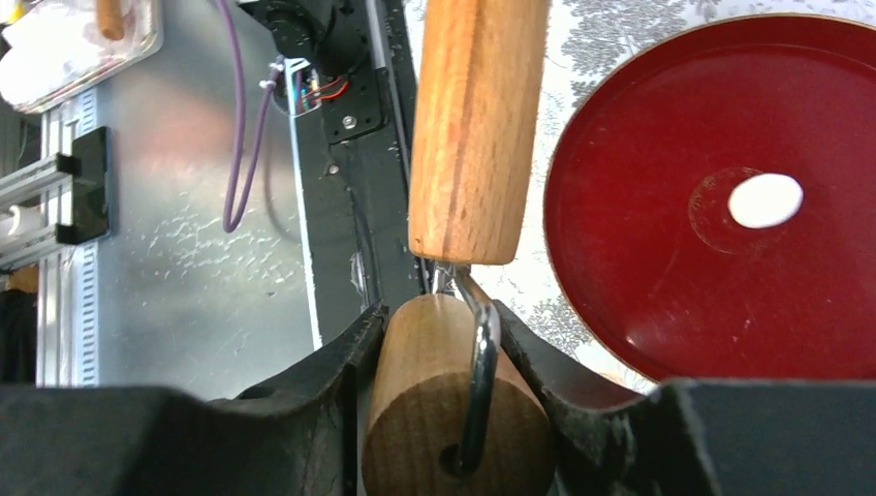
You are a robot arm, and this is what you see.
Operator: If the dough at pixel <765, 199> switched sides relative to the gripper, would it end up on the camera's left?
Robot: yes
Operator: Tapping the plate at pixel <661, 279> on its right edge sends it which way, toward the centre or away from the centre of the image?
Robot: toward the centre
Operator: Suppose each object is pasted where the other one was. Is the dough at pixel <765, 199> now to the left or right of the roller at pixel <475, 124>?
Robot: left
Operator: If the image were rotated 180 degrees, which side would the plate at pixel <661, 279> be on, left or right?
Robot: left
